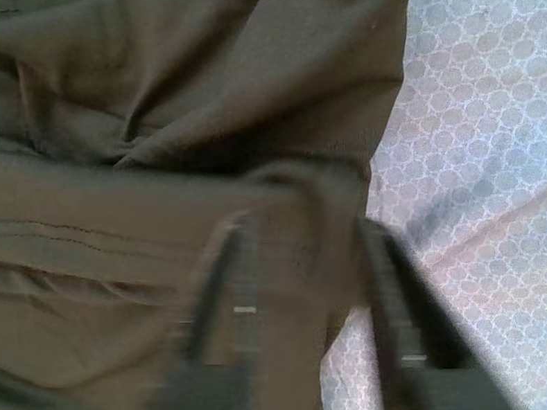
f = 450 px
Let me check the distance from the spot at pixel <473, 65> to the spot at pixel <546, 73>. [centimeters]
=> 2.3 cm.
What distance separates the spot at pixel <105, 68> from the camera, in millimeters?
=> 175 mm.
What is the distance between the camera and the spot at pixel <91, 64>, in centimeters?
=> 17.5 cm.
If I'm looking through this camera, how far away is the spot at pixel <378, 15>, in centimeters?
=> 14.0 cm.
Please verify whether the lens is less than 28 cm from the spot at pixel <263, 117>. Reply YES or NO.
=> YES.
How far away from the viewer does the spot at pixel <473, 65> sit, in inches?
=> 6.2 in.
